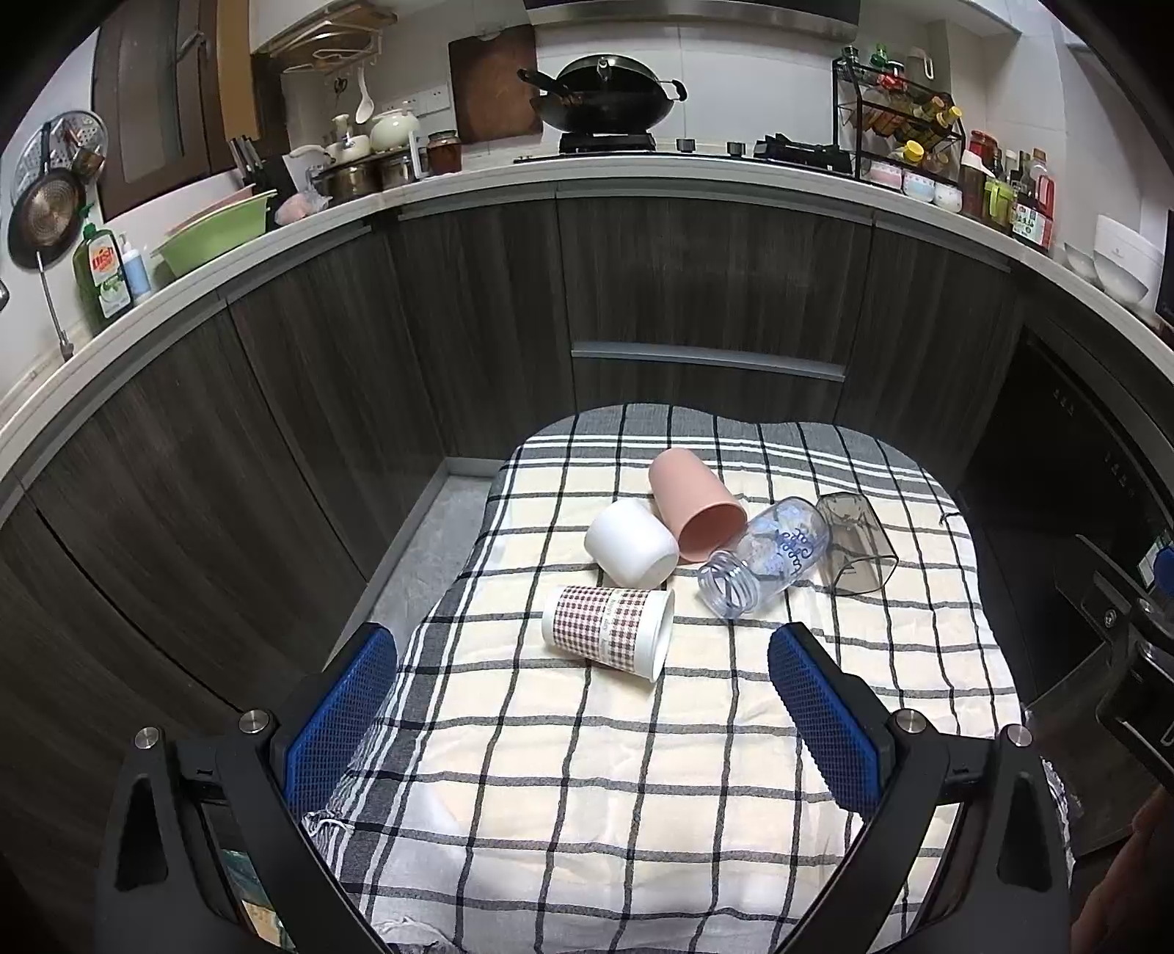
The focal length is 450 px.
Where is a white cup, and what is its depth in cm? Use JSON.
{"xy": [633, 548], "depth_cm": 37.2}
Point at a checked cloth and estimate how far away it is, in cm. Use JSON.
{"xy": [527, 796], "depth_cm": 27.5}
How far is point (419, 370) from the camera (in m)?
1.03
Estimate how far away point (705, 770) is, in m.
0.28
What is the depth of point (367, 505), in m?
0.90
